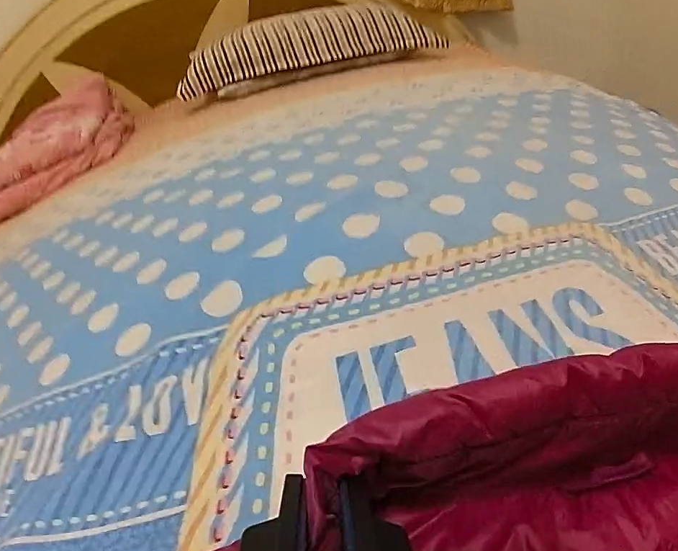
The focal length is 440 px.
Operator: I'm trying to figure out if the magenta quilted puffer jacket @ column 602, row 489 or the folded pink blanket @ column 40, row 163 is closer to the camera. Which?
Robot: The magenta quilted puffer jacket.
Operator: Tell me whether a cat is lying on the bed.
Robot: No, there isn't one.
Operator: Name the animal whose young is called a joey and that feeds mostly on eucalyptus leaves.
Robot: The koala.
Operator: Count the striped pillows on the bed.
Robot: There is one striped pillow on the bed.
Operator: Could you estimate how far the blue blanket @ column 97, row 380 is from the camera? Use millimetres.
Robot: 262 mm.
Operator: How far apart, point to point, are the blue blanket @ column 97, row 380 and the folded pink blanket @ column 40, row 163? Use millimetres.
Robot: 798 mm.
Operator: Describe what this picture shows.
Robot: A gripper is at a shiny magenta padded item on a bed with a blue and white printed cover, with a striped pillow and a pink cloth near the headboard.
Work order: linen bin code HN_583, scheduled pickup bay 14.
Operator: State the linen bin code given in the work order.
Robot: The linen bin code is HN_583.
